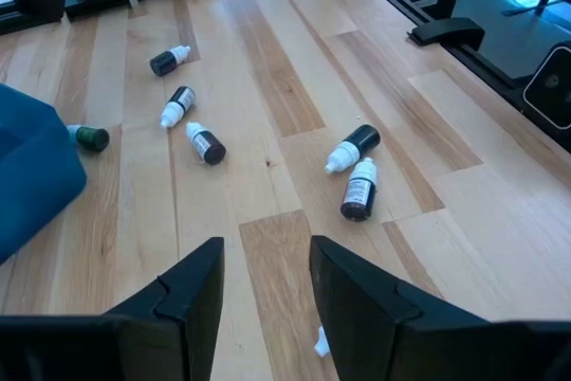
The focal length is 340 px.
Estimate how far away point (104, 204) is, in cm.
26.7
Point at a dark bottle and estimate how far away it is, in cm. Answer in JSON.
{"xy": [210, 149], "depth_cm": 26.3}
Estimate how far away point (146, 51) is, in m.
0.413
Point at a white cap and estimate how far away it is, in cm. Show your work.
Location: (345, 155)
Opposite edges: (327, 173), (355, 145)
Size in the image = √((355 - 327)² + (173 - 145)²) = 40 px
Actual size ≈ 2.8 cm
Distance from the camera = focal length × actual size / size in the image = 340 × 2.8 / 40 = 23.8 cm
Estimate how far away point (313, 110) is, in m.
0.298
